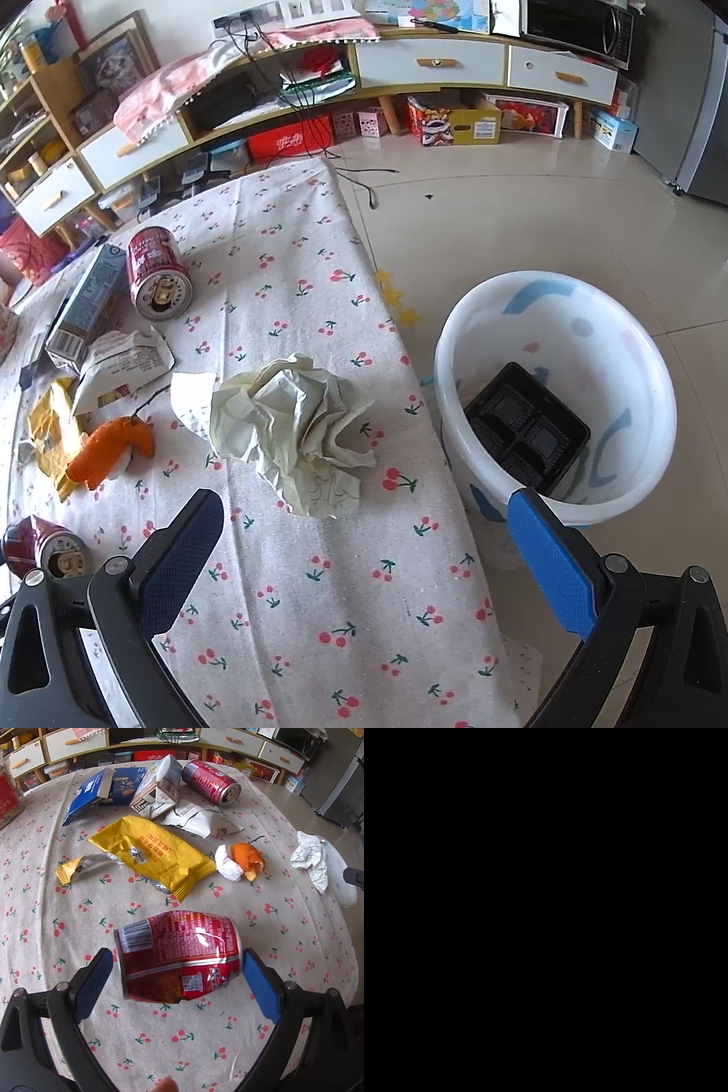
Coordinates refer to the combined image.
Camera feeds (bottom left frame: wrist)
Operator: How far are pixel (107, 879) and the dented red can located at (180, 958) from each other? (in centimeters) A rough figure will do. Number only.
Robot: 11
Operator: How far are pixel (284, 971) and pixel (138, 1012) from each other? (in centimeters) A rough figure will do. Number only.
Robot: 14
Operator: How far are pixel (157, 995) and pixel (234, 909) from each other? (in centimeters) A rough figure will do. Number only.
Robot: 11
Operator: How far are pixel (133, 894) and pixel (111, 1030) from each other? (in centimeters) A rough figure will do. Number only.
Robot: 12
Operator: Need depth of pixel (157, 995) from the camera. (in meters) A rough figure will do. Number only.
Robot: 0.10
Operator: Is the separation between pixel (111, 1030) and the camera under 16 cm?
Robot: Yes.
